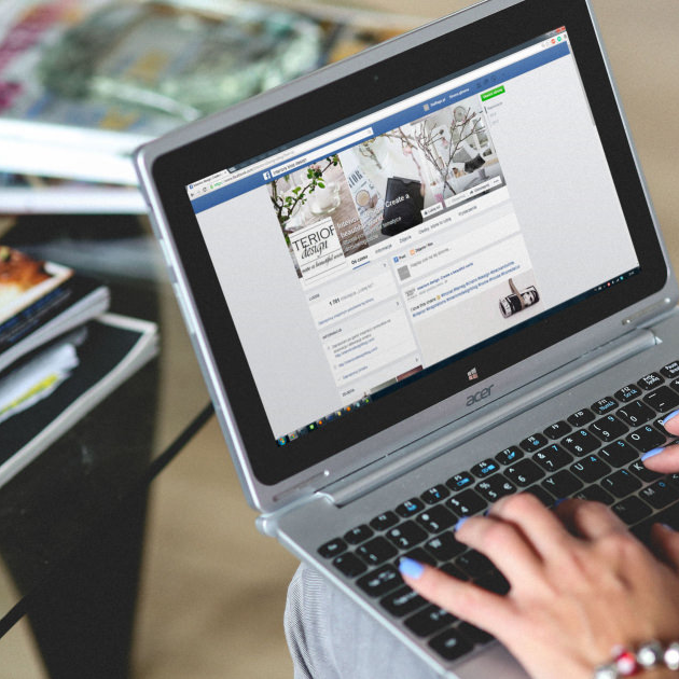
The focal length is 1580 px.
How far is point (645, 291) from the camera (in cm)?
84.0
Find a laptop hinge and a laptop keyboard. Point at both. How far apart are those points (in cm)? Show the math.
Laptop hinge: pixel (488, 418), depth ≈ 80.7 cm
Laptop keyboard: pixel (546, 477), depth ≈ 77.3 cm
Offset across the image ≈ 4.0 cm
Depth offset = 80.7 − 77.3 = 3.4 cm
Total distance = √(offset across the image² + depth offset²) = √(4.0² + 3.4²) = 5.2 cm
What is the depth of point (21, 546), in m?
0.784
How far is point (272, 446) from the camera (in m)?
0.753
